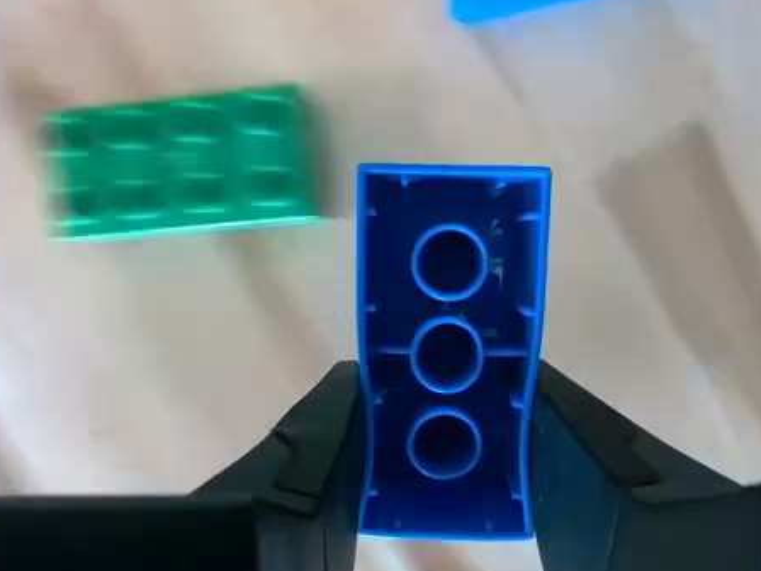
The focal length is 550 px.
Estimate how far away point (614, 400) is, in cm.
14.3
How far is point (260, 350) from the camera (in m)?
0.151
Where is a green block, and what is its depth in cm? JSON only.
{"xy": [180, 163], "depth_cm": 12.8}
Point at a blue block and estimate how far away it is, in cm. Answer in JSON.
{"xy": [452, 220], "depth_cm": 9.3}
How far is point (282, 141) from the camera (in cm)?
12.6
